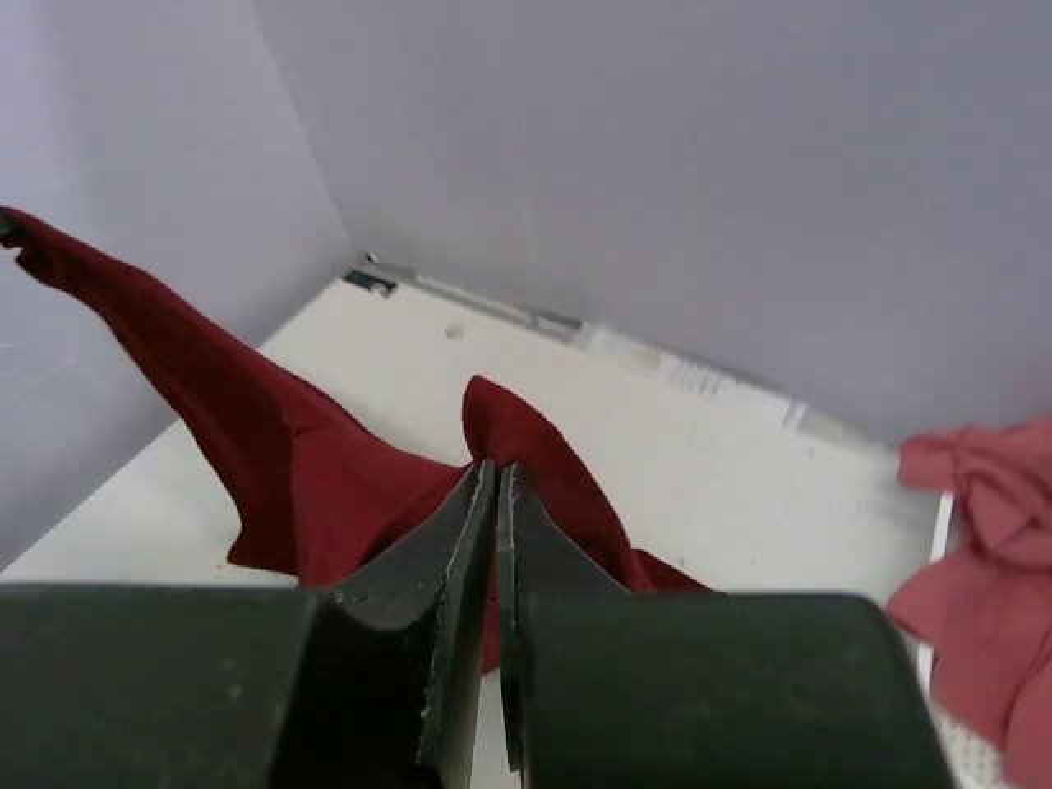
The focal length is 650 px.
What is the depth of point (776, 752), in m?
0.030
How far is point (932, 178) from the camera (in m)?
0.524
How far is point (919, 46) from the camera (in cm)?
46.9
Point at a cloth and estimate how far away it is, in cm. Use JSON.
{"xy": [980, 604], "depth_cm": 53.8}
